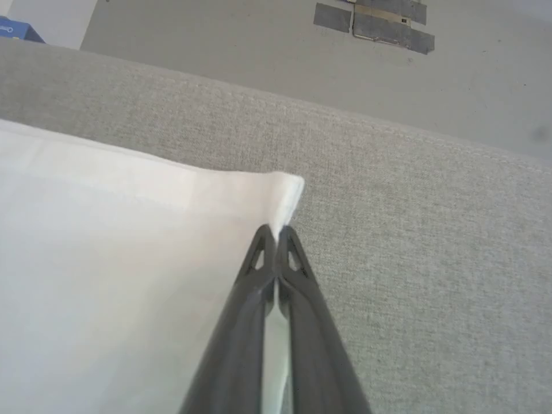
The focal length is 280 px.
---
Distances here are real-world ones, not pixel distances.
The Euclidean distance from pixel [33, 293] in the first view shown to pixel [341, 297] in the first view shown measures 12.5 cm.
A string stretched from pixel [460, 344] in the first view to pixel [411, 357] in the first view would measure 2.4 cm.
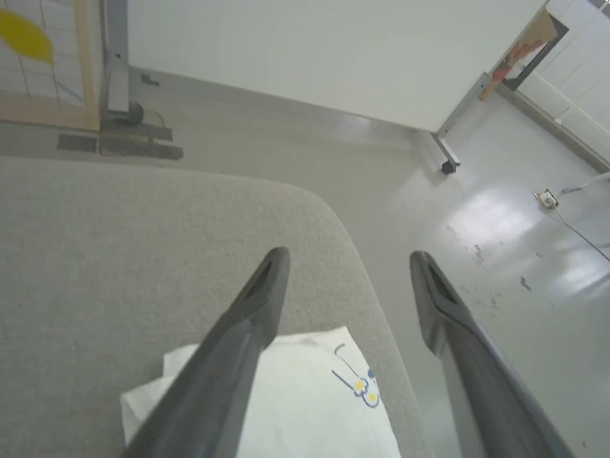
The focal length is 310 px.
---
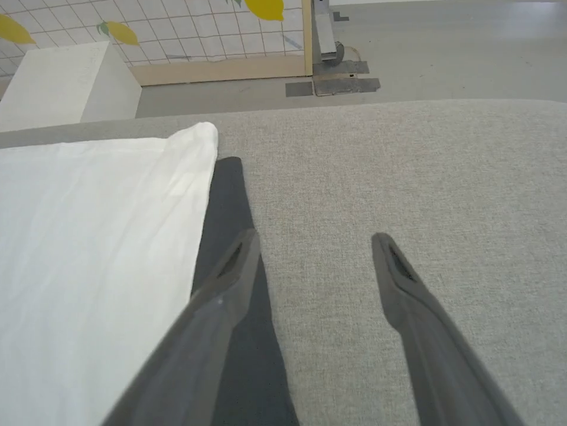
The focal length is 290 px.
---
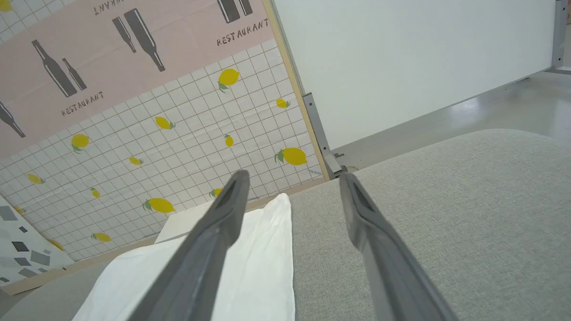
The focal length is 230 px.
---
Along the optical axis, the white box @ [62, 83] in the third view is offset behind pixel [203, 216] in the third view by 42.3 cm.
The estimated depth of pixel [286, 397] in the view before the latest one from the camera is 16.6 cm.
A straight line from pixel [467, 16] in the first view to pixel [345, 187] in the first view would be 70.6 cm long.
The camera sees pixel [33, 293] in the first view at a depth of 10.6 cm.
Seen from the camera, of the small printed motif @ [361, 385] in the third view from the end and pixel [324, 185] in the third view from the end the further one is pixel [324, 185] in the third view from the end.
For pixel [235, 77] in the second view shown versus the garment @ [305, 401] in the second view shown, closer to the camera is the garment @ [305, 401] in the second view shown.
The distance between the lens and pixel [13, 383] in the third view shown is 18.4 cm.
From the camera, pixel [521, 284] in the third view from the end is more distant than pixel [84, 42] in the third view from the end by 39.0 cm.
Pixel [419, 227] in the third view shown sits 20.6 cm from the camera.
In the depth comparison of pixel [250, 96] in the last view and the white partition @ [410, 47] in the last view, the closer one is pixel [250, 96] in the last view.
